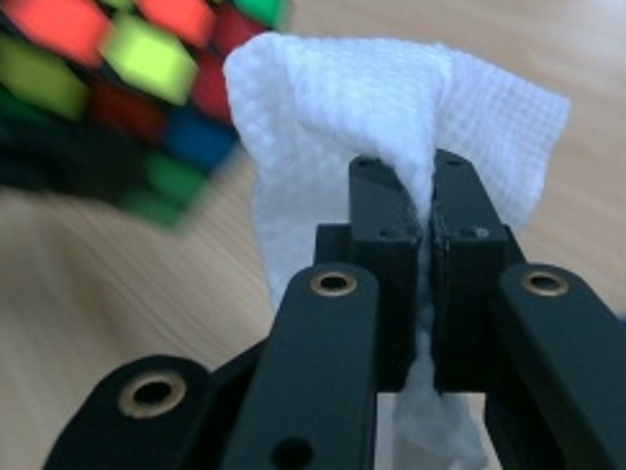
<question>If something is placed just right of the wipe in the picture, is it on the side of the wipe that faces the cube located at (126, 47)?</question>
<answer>no</answer>
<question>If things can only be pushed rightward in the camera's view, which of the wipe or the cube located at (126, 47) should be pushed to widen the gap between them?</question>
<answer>the wipe</answer>
